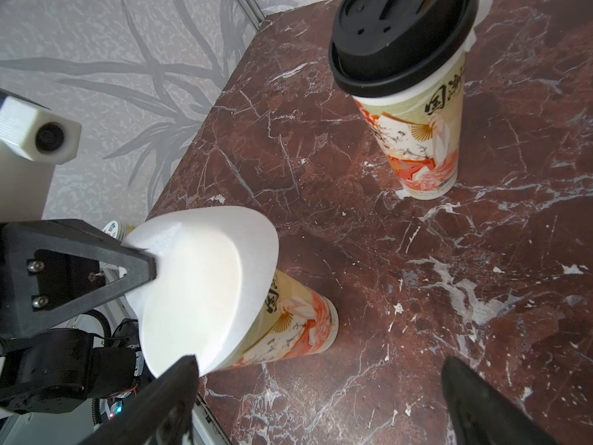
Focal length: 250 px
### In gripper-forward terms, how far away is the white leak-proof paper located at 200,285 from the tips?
2.2 inches

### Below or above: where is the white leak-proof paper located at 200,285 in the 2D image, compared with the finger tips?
above

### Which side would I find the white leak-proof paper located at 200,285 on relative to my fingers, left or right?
left

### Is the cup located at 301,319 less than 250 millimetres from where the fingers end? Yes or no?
yes

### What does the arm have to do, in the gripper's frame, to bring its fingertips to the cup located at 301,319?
left 0.5 inches, down 2.6 inches, forward 3.4 inches

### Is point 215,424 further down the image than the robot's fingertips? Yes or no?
yes

